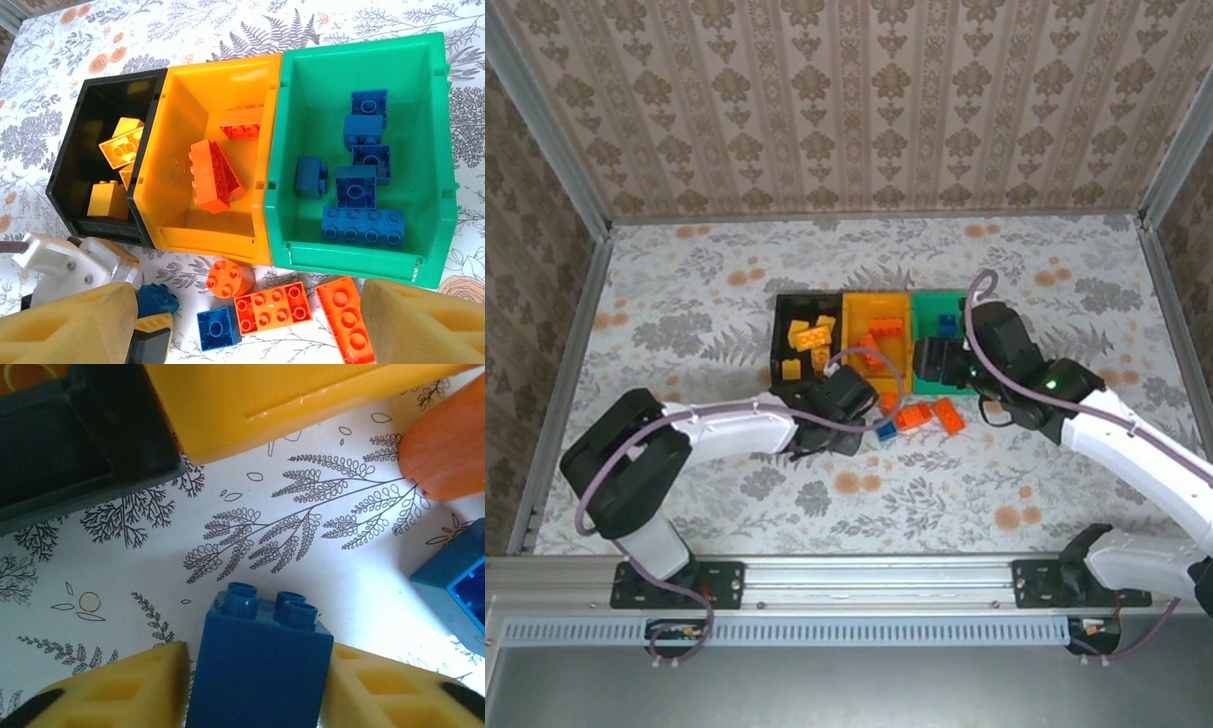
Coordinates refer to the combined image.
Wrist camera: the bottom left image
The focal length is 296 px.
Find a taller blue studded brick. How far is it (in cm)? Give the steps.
Location: (257, 657)
Endpoints: (199, 652), (326, 676)
Size in the image = √((326 − 199)² + (676 − 652)²) = 129 px
Actual size ≈ 3.2 cm
Distance = focal length × actual size / size in the image = 296 × 3.2 / 129 = 7.3 cm
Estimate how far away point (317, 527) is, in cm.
10.1
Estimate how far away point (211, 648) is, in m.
0.071
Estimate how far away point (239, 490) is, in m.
0.101
